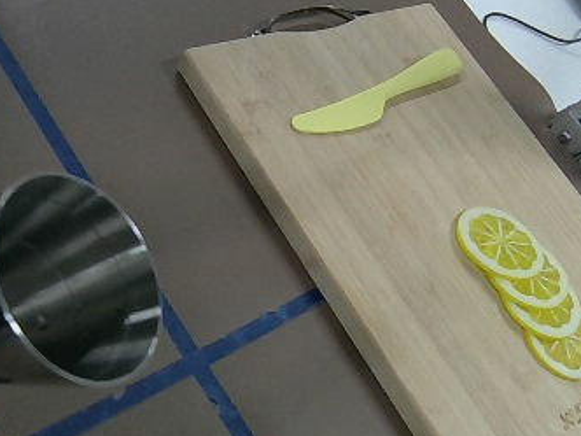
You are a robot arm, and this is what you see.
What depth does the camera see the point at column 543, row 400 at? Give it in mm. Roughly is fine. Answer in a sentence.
The point at column 543, row 400 has a depth from the camera of 471 millimetres.

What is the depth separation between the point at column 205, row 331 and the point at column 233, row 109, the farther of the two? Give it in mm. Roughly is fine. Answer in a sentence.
Compared with the point at column 205, row 331, the point at column 233, row 109 is farther from the lens by 72 millimetres.

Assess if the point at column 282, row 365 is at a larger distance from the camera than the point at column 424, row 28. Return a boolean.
false

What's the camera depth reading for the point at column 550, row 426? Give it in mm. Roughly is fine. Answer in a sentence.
Measured from the camera, the point at column 550, row 426 is 462 millimetres away.

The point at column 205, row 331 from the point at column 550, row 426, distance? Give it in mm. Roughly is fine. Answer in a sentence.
distance from the point at column 205, row 331 to the point at column 550, row 426 is roughly 206 millimetres

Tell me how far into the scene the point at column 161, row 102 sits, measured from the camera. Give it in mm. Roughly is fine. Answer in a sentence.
The depth of the point at column 161, row 102 is 489 millimetres.

